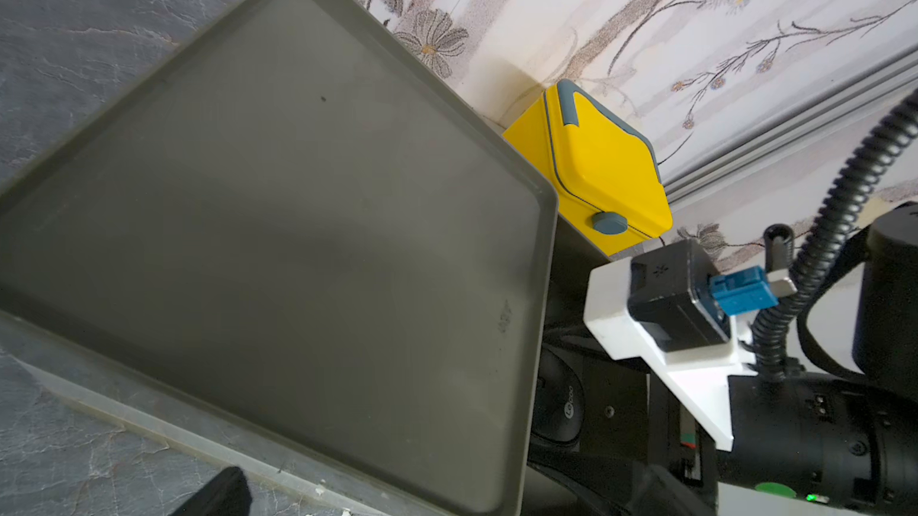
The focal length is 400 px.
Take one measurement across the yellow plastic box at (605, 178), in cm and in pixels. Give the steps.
Actual size ≈ 23.9 cm
Edges: (532, 105), (661, 234)
Size in pixels = √((661 − 532)² + (234 − 105)²) = 182 px
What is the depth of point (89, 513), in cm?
24.0
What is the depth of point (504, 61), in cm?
60.8
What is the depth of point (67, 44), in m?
0.323
